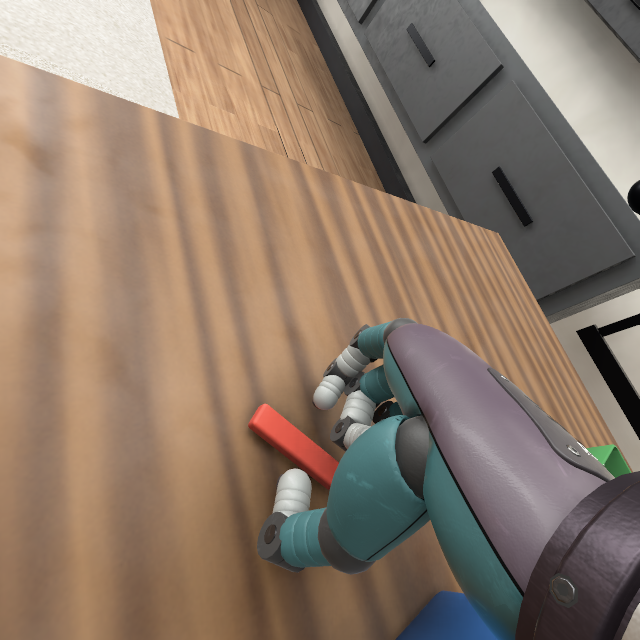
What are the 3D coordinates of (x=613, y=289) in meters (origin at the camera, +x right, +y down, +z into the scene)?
(0.881, -0.092, 1.009)

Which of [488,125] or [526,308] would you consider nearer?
[526,308]

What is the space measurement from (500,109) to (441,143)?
0.24 metres

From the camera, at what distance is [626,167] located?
1.48 meters

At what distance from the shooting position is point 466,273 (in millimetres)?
447

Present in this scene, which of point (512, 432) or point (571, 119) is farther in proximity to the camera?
point (571, 119)

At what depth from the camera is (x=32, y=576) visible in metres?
0.11

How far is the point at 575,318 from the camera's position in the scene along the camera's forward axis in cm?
163.0

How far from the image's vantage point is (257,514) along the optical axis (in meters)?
0.16

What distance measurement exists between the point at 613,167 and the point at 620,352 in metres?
0.83

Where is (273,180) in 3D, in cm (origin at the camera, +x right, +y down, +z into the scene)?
(-3.9, -11.6, 27.9)

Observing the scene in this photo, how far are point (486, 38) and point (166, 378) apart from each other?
167.2cm

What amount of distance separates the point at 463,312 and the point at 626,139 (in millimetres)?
1784

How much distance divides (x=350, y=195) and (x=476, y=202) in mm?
1118

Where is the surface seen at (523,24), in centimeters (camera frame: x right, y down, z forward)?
(106.3, -154.4, 175.6)

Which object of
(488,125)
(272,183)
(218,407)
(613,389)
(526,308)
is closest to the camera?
(218,407)

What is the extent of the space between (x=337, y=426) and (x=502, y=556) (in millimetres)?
108

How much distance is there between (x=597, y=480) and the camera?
72 millimetres

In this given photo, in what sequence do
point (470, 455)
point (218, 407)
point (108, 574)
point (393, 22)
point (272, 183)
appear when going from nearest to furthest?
point (470, 455)
point (108, 574)
point (218, 407)
point (272, 183)
point (393, 22)

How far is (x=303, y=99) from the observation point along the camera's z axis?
219.0cm

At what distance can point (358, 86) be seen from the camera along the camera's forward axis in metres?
2.59

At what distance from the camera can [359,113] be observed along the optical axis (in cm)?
248.7

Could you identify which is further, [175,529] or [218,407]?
[218,407]
